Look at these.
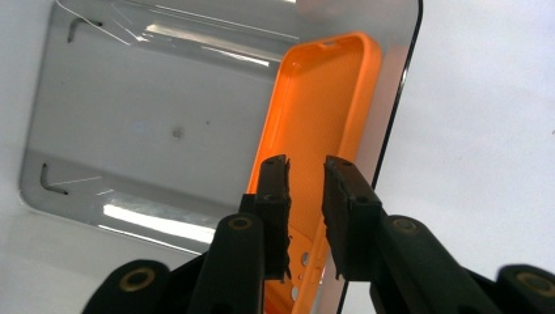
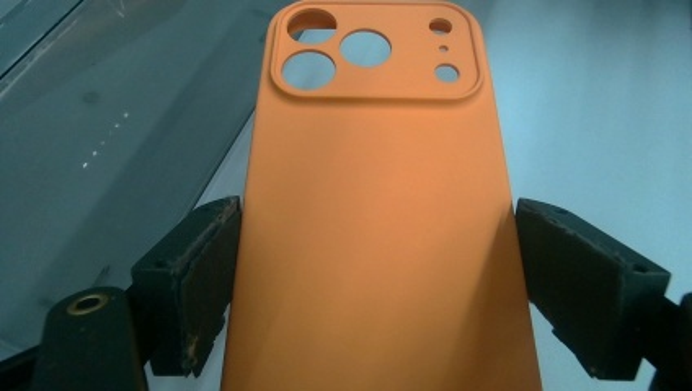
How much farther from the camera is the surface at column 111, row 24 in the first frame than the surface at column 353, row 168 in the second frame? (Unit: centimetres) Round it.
11 centimeters

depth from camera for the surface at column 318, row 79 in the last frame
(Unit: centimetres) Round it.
20 centimeters

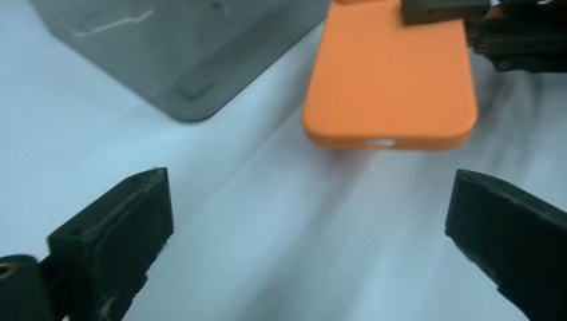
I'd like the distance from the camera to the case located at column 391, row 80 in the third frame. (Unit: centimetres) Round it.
14 centimeters

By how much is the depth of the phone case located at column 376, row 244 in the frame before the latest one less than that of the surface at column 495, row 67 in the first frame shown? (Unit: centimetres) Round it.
10 centimeters

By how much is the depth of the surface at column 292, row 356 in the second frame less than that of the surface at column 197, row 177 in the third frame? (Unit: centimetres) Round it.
10 centimeters

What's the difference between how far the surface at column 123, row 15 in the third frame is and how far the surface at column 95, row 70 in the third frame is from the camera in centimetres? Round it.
3 centimeters

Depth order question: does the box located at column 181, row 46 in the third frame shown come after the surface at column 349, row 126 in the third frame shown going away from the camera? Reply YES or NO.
YES

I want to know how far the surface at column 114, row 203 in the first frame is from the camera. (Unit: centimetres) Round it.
21 centimeters

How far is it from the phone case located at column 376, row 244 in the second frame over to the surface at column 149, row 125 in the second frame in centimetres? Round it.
16 centimeters

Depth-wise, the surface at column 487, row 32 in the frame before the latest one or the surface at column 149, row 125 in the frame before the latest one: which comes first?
the surface at column 149, row 125 in the frame before the latest one

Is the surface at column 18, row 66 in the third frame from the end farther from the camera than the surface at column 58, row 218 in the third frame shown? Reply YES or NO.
YES

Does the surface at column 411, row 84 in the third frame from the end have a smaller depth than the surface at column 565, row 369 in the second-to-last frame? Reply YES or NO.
NO

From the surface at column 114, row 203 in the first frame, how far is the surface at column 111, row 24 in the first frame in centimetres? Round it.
13 centimeters

